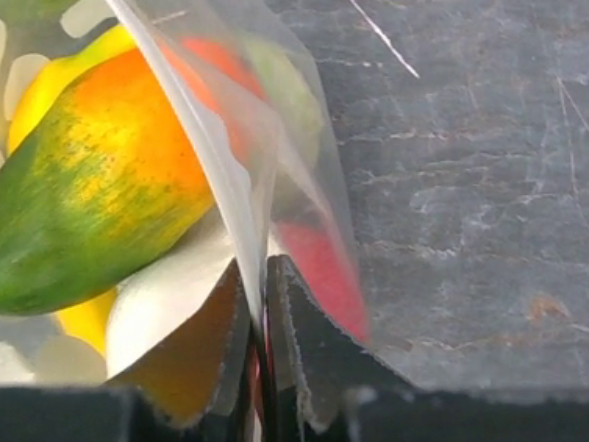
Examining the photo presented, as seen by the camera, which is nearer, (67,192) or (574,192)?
(67,192)

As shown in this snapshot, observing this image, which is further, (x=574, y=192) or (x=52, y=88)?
(x=574, y=192)

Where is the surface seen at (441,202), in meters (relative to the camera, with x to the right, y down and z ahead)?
(0.075, -0.010, 0.349)

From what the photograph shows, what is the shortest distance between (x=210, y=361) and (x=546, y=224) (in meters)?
0.295

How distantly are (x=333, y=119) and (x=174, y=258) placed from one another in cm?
15.7

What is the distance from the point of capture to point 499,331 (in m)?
0.339

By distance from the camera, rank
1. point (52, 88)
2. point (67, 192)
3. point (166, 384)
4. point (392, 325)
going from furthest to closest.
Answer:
point (392, 325) > point (52, 88) > point (67, 192) > point (166, 384)

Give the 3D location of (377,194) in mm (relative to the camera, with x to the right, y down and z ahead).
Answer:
(42, -14, 350)

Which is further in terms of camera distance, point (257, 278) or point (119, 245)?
point (119, 245)

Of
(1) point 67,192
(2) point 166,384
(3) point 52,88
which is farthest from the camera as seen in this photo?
(3) point 52,88

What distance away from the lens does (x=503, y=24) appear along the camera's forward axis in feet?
1.194

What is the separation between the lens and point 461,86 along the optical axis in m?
0.358

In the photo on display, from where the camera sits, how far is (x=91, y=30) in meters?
0.226

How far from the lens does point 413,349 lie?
0.338m

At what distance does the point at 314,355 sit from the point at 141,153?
12.9 centimetres

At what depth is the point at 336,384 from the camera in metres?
0.080

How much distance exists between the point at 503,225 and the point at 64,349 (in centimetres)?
22.1

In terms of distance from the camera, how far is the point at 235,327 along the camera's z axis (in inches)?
3.97

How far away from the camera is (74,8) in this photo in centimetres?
21.3

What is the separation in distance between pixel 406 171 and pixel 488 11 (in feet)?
0.329

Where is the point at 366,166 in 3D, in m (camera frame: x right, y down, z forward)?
(0.037, -0.029, 0.352)

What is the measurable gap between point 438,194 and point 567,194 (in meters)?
0.066

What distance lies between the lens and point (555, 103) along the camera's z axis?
1.171 ft
